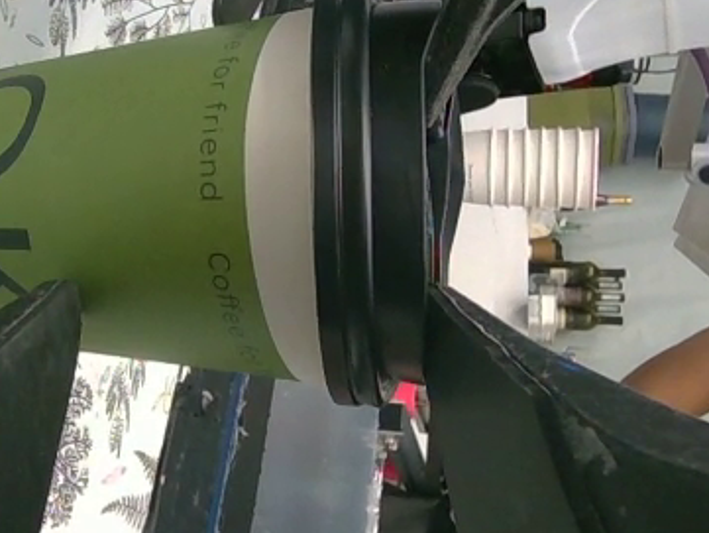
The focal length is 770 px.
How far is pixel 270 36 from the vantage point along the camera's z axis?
141mm

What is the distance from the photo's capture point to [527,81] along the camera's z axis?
42.7cm

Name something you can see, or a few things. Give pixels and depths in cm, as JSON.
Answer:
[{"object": "round black lid", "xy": [364, 199], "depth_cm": 13.1}]

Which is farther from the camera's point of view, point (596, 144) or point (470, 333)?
point (596, 144)

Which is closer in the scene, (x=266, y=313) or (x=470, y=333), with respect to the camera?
(x=470, y=333)

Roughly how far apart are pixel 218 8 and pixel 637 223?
2845mm

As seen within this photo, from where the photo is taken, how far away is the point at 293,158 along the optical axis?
131 millimetres

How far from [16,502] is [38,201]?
0.192ft

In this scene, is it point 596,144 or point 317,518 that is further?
point 596,144

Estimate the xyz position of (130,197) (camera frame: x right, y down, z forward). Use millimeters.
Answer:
(-41, -13, 138)

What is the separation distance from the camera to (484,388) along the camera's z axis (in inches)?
4.36

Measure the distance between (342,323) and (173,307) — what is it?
0.107 feet

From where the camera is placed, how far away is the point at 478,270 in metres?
2.59

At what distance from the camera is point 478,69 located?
42.0 centimetres

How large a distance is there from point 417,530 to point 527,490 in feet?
3.34

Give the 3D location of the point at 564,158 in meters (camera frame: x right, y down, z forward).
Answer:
(0.213, -0.112, 0.815)

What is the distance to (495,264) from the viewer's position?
8.531 feet

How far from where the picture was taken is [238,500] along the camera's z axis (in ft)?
1.32
